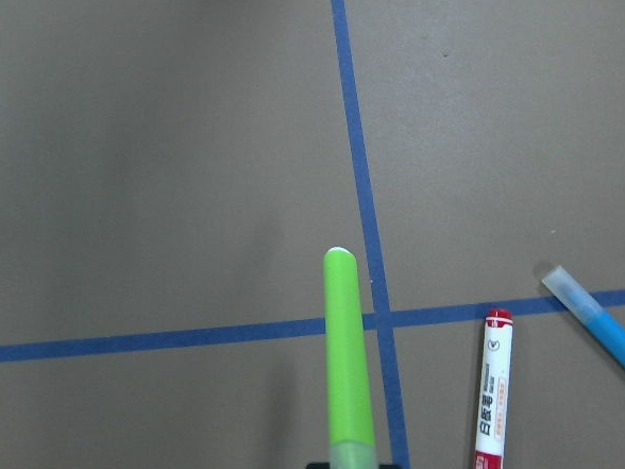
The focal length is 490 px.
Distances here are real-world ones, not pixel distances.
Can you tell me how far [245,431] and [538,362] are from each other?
175 millimetres

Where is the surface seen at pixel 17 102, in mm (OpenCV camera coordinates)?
(-196, -88, 324)

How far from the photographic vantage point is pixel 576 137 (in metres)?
0.332

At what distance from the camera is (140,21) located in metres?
0.344

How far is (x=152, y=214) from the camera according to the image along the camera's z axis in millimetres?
306

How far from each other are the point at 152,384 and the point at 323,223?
13.7cm

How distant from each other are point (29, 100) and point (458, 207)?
292mm

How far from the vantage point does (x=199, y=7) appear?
350 millimetres

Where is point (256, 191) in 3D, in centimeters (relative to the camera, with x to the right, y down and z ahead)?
(-3.6, -2.7, 31.3)

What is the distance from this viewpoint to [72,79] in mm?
330

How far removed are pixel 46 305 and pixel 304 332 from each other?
0.153 metres

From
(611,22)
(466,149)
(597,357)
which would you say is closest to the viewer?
(597,357)

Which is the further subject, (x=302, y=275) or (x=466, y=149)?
(x=466, y=149)

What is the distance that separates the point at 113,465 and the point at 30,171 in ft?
0.607

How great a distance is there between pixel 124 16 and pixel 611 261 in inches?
14.45

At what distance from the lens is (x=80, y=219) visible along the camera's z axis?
30.4 centimetres

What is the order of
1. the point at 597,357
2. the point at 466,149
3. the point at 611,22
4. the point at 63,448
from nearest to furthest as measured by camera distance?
1. the point at 63,448
2. the point at 597,357
3. the point at 466,149
4. the point at 611,22

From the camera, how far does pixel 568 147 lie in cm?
33.0

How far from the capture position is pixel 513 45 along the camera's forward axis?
350 millimetres

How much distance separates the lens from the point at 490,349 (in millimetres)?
280

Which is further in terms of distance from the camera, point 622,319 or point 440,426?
point 622,319

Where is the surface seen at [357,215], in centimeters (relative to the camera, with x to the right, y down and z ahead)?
(2.9, -1.2, 31.1)

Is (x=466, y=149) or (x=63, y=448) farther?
(x=466, y=149)
